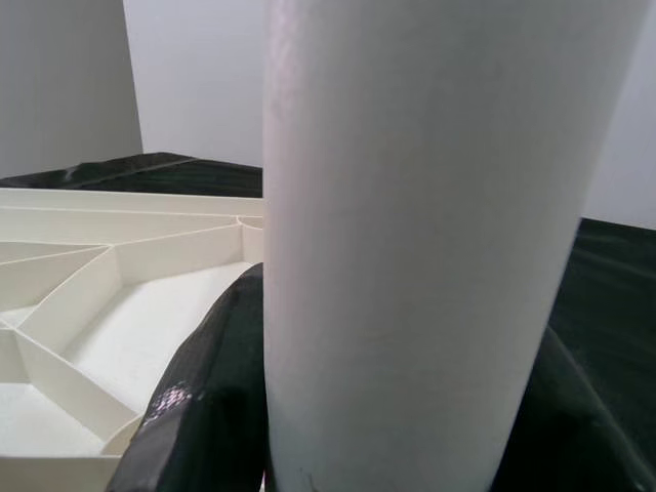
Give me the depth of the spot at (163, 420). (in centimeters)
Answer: 5.4 cm
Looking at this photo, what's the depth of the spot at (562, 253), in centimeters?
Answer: 5.6 cm
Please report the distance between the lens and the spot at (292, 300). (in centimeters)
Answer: 5.3 cm
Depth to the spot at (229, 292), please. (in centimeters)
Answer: 7.2 cm
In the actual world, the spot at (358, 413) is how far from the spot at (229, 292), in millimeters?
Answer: 32 mm
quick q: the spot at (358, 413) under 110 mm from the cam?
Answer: yes
